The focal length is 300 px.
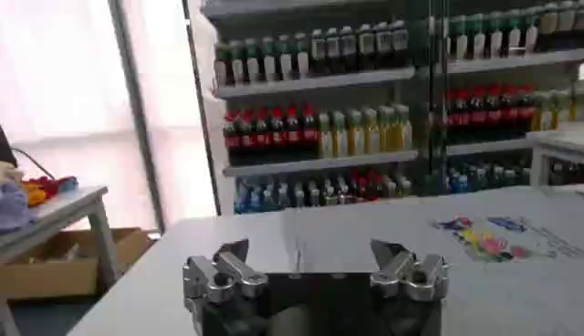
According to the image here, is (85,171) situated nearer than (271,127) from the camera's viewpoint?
No

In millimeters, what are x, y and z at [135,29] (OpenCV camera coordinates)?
(-966, -871, 1832)

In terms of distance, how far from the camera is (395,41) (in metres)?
1.304

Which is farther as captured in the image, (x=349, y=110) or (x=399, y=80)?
(x=399, y=80)

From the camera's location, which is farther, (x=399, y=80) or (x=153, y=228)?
(x=153, y=228)

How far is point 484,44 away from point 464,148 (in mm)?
457

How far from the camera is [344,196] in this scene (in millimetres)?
1401

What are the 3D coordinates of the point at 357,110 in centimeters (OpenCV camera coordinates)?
(29.6, -28.0, 138.7)

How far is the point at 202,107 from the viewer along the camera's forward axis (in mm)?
1236

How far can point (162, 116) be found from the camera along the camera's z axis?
6.424 ft

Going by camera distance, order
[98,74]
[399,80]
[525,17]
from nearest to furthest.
[525,17]
[399,80]
[98,74]

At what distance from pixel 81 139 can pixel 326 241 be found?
213.6 centimetres

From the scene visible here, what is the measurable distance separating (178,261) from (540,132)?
4.475 ft

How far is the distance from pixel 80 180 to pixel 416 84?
7.229ft

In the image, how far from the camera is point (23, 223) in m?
0.730

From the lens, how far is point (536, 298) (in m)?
0.330

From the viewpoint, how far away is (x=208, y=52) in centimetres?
132.4

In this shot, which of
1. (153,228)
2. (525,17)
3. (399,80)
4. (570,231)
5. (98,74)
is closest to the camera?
(570,231)

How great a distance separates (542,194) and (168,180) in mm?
1996

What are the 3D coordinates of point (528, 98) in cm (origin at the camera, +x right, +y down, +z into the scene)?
(105.3, -32.8, 133.1)

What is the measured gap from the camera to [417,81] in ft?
4.253

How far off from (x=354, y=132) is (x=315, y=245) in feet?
3.104

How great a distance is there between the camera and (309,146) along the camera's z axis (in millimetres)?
1396
